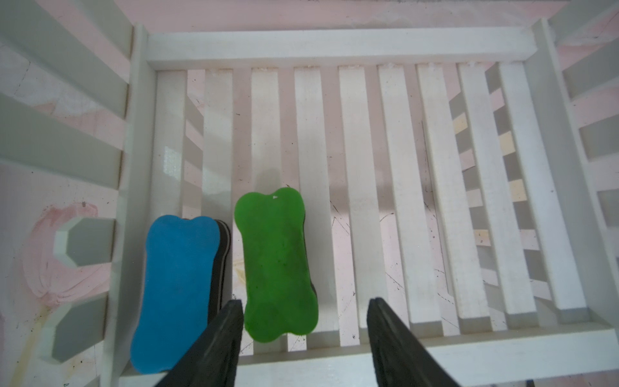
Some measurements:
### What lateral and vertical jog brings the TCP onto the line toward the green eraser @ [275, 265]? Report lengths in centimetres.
It needs 1.6 centimeters to the left and 0.4 centimeters up.

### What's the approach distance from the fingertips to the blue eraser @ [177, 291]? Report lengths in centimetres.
Approx. 1.4 centimeters.

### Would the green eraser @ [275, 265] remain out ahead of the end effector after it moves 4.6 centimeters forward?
No

